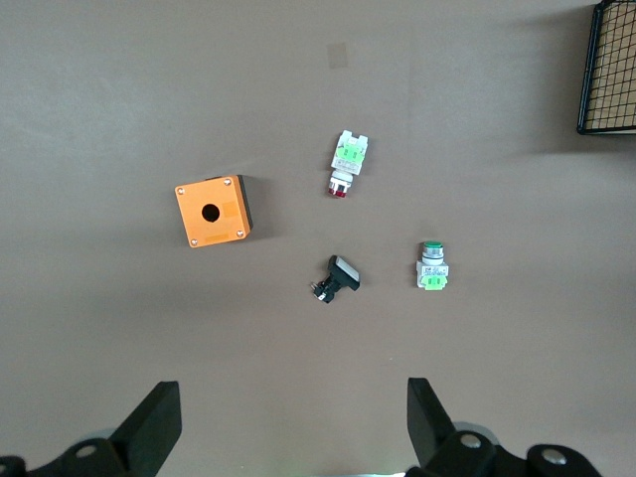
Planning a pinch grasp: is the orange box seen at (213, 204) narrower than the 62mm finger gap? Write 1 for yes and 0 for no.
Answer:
0
